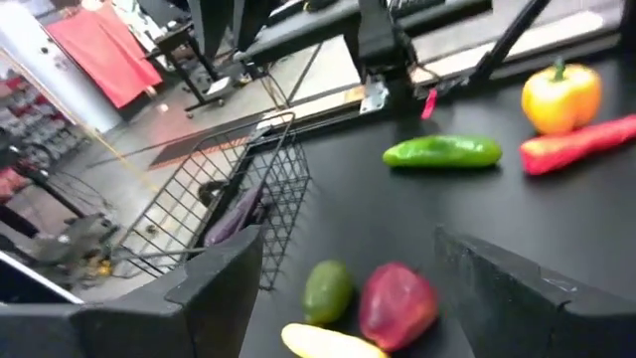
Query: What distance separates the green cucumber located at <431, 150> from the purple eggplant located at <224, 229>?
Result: 344 mm
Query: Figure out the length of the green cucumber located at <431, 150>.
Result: 161 mm
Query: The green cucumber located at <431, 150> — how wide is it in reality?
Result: 46 mm
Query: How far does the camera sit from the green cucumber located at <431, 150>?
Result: 466 mm
